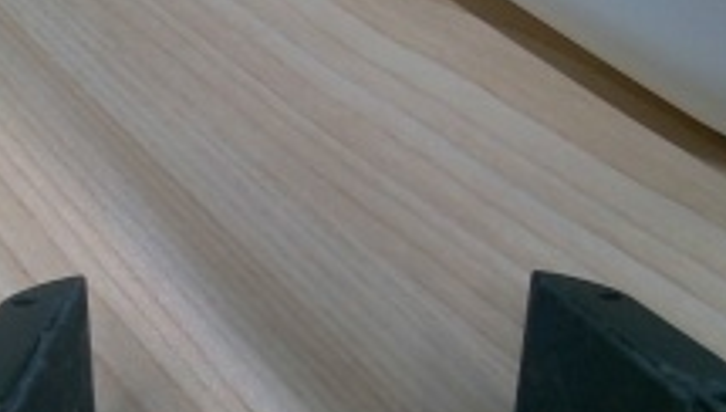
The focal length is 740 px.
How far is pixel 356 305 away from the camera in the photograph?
11.6cm

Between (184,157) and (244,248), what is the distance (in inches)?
0.87

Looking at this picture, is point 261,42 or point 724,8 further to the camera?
point 261,42

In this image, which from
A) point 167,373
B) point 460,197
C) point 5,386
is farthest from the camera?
point 460,197

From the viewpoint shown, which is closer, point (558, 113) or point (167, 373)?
point (167, 373)

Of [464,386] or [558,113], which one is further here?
[558,113]

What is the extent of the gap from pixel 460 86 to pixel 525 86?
0.041ft

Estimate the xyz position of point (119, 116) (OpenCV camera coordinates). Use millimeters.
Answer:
(-45, -17, 132)

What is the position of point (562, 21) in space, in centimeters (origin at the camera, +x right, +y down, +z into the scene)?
(3.5, -3.3, 14.3)

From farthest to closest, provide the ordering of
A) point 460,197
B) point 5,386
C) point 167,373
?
1. point 460,197
2. point 167,373
3. point 5,386

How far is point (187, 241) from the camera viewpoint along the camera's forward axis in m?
0.119

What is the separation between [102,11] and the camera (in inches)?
5.83

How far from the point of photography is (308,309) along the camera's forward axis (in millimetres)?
115

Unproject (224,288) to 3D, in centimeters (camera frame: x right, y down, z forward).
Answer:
(-2.2, 1.3, 11.4)

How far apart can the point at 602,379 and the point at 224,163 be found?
75 mm

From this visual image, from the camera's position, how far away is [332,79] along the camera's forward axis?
0.144 meters

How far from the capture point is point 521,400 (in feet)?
0.349

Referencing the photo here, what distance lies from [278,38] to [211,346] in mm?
68

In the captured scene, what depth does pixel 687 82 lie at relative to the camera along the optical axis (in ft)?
0.431

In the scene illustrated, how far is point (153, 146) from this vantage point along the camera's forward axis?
0.129m

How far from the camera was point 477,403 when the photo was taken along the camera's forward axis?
0.358 ft
